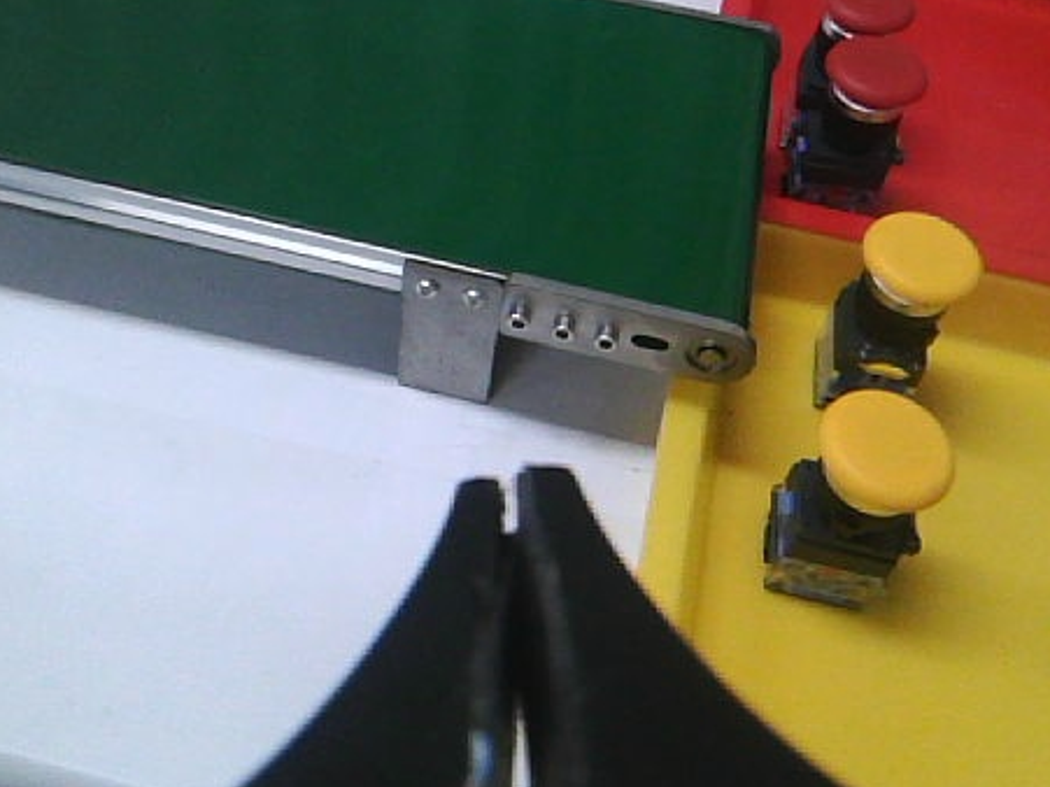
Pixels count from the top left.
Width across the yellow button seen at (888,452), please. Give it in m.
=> 0.035
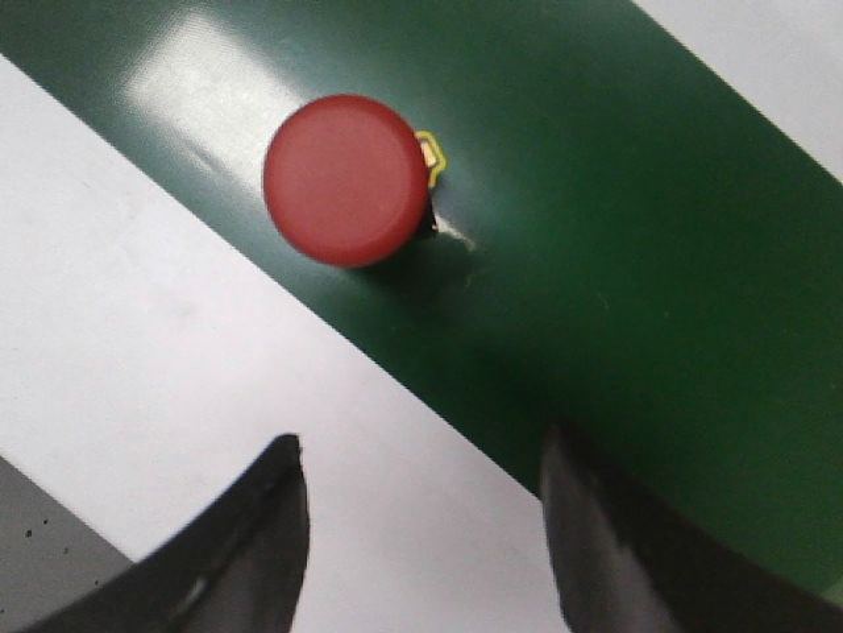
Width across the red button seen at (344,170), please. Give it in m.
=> 0.038
